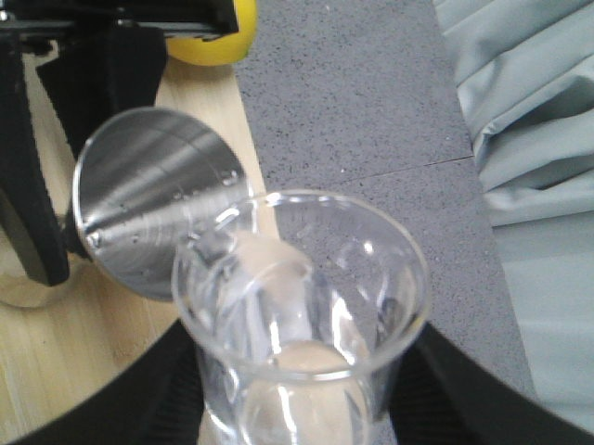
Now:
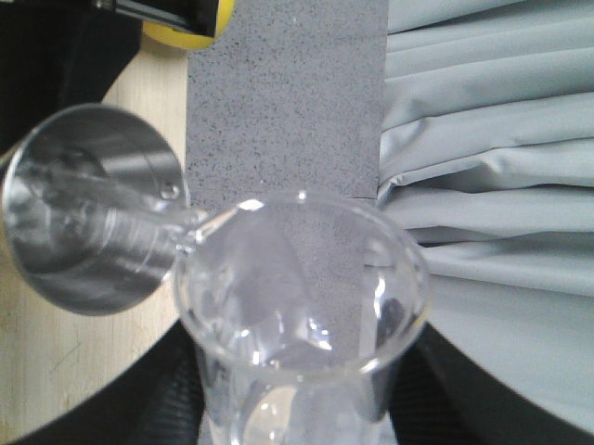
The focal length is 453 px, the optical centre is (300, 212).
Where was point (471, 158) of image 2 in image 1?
[564, 76]
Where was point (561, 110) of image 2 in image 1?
out of view
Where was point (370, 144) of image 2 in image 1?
[448, 102]
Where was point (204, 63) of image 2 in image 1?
[253, 76]
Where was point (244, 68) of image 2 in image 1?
[292, 68]
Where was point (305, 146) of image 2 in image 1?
[377, 124]
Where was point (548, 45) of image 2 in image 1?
out of view
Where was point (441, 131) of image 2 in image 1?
[521, 61]
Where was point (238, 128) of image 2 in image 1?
[303, 126]
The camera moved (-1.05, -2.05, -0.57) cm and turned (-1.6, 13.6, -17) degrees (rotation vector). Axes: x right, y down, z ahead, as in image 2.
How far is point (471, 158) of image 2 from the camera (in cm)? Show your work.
Same point in image 1: (564, 76)
Lens distortion: small
With the camera's turn undone = (564, 76) rotated by (1.6, -13.6, 17) degrees = (464, 138)
Shift in y = 138 - 158 = -20 px
Pixels from centre = 138 - 212 = -74 px
Depth = (focal length * move down - pixels from centre * move ahead) / shift = (453 * (-2.05) - (-74) * (-0.57)) / (-20) = (-928.65 - 42.18) / (-20) = -970.83 / (-20) = 48.5 cm
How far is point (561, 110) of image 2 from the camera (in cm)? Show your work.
Same point in image 1: out of view, so can't triangulate
Depth: about 44.7 cm
